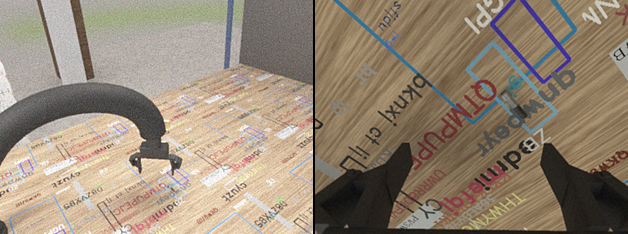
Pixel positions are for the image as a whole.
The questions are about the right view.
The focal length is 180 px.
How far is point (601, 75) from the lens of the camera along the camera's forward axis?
7.20 inches

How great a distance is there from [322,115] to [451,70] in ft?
0.523

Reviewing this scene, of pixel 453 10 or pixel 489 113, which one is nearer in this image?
pixel 453 10

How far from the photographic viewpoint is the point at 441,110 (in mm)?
203

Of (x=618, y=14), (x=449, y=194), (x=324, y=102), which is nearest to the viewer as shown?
(x=618, y=14)

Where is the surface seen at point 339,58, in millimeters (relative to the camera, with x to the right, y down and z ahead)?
(-133, -59, 183)

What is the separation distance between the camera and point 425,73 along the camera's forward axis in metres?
0.187

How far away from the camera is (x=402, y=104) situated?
0.660 ft

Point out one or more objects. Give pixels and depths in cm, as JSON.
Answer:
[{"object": "bolt", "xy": [512, 103], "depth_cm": 18.6}]

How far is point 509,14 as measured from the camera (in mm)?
164

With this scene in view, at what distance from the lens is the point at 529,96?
0.634 feet

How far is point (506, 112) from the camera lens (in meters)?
0.201

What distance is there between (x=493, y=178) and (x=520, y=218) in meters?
0.086

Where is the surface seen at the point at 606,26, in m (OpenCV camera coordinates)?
(0.123, -0.083, 0.165)

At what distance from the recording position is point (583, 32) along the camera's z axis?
168 millimetres

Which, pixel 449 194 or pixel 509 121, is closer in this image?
pixel 509 121

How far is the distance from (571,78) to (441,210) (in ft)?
0.794

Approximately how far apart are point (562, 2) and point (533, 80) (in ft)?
0.231
